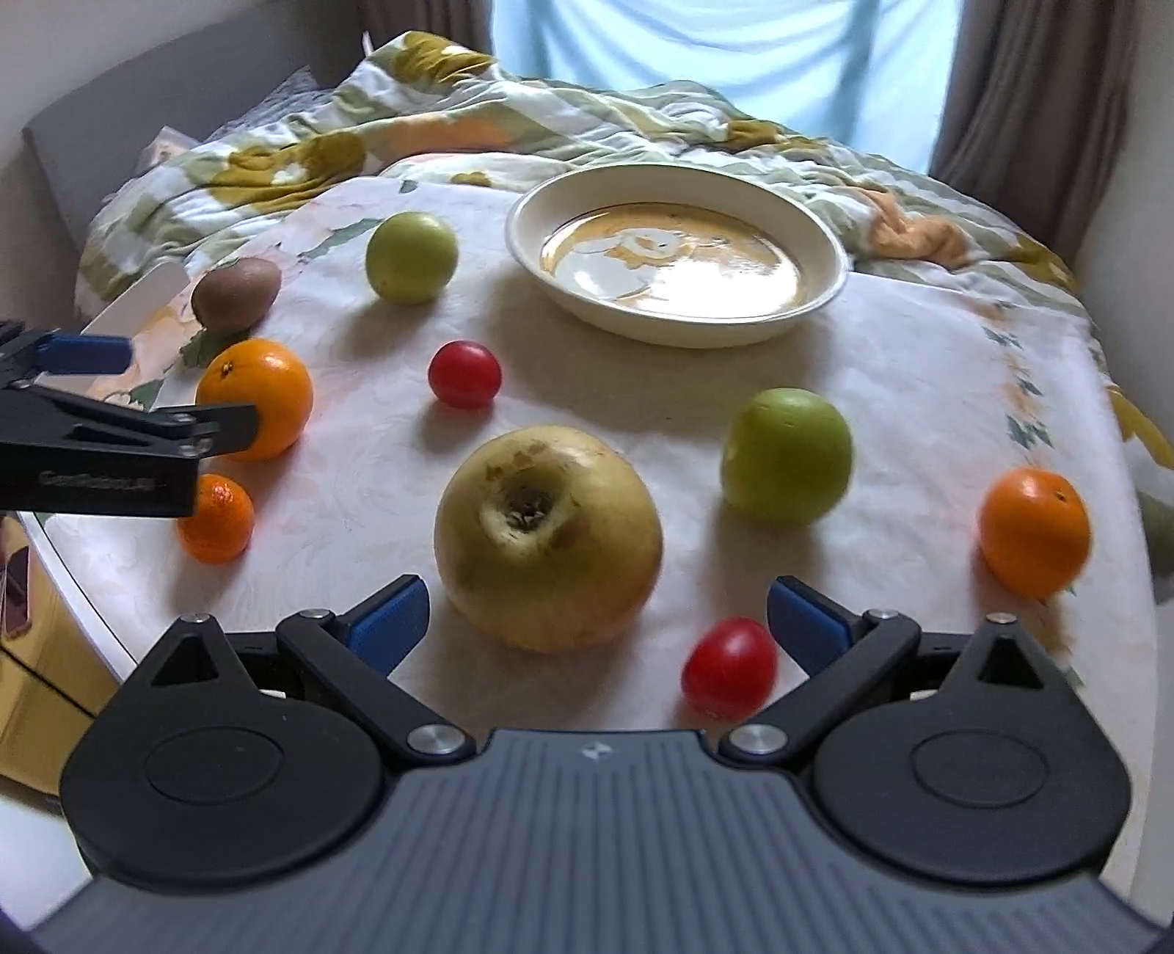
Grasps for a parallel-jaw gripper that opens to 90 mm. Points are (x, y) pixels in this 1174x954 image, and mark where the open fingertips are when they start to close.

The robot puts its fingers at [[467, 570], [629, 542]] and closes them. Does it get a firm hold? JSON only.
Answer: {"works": false, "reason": "too_narrow"}

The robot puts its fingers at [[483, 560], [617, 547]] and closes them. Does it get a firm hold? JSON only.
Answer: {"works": false, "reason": "too_narrow"}

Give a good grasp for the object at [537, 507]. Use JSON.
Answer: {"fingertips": [[408, 566], [692, 537]]}

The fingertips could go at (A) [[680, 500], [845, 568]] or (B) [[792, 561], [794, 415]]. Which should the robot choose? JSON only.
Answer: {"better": "B", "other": "slips"}

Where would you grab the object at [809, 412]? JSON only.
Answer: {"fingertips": [[699, 440], [864, 518]]}

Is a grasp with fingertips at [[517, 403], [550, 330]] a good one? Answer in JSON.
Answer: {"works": false, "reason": "misses"}

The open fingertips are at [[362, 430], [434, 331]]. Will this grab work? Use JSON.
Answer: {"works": false, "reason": "misses"}

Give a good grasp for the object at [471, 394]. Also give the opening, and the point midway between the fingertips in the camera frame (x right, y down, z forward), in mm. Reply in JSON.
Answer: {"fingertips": [[406, 379], [532, 400]], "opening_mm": 63, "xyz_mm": [-58, -28, 243]}

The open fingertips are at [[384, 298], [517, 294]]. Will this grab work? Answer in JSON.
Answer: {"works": false, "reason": "slips"}

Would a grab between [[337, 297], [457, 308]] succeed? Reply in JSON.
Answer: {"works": false, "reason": "slips"}

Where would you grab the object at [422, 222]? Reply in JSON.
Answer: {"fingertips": [[351, 270], [488, 266]]}

